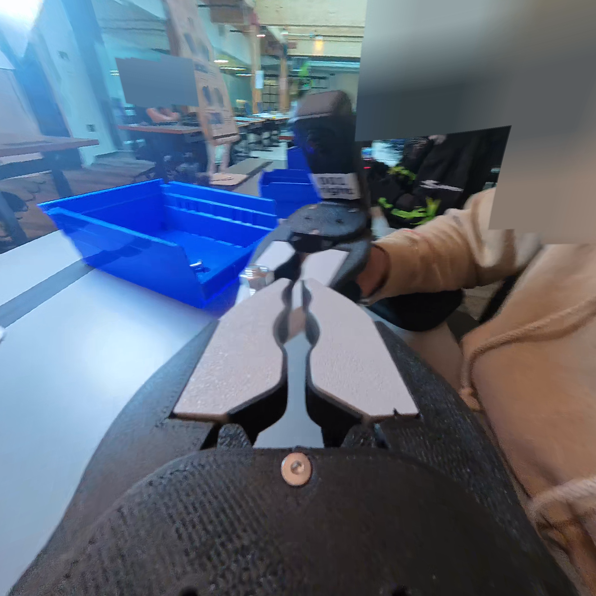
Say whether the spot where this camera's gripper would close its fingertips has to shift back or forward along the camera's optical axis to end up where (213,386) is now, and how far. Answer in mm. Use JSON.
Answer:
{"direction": "back", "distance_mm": 74}

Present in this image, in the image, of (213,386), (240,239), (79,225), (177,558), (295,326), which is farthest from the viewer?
(240,239)

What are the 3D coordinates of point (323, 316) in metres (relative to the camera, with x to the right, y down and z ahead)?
(0.010, 0.007, 0.099)

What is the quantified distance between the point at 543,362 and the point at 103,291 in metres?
0.524

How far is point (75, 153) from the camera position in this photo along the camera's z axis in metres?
3.814

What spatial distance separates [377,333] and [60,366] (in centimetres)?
34.0

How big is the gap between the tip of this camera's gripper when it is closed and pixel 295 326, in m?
0.032

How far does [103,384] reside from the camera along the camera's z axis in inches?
9.99

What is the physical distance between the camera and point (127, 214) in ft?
1.599

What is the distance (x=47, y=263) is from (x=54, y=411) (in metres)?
0.333

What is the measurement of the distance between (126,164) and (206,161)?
1835mm

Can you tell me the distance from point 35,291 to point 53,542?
47.5 cm

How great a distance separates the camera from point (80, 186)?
3338 mm

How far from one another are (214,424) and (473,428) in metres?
0.063

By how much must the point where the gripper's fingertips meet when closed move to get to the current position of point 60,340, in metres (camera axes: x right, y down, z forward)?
(-0.282, 0.059, 0.153)

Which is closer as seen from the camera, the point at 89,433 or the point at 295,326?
the point at 295,326

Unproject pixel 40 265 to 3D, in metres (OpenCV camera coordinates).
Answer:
(-0.438, -0.056, 0.425)

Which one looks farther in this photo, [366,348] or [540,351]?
[540,351]

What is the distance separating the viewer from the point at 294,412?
0.240m

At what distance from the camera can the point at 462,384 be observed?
10.65 inches

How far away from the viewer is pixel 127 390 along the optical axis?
0.250m

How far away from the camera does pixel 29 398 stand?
0.238 meters

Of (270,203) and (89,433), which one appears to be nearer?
(89,433)

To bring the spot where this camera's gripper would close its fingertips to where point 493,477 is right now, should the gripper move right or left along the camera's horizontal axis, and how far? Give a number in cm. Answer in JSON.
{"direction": "right", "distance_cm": 4.1}

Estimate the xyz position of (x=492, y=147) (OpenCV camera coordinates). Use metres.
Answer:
(0.621, -0.482, 0.799)

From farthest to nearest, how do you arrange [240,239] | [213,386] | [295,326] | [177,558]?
1. [240,239]
2. [295,326]
3. [213,386]
4. [177,558]

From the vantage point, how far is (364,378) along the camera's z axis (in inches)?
2.89
